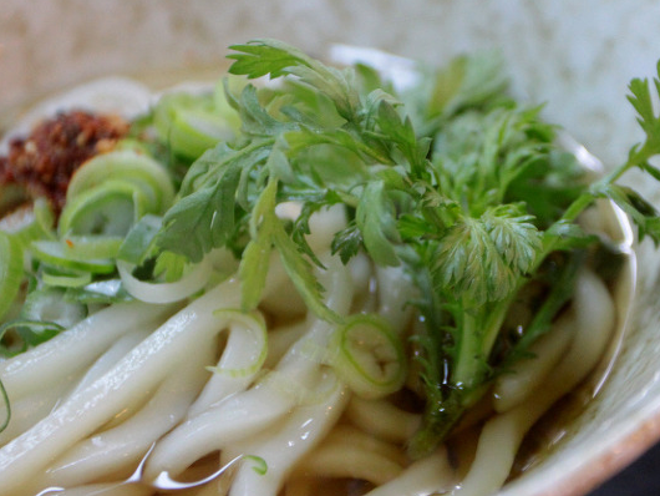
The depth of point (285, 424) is 22.4 centimeters.
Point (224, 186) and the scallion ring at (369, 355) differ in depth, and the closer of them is point (224, 186).
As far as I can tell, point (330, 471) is 22.8 centimeters from the camera.
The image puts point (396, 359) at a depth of 23.2 centimeters.
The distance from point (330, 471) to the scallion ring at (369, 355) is 2.4 centimeters.
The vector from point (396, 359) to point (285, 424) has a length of 2.5 centimeters.
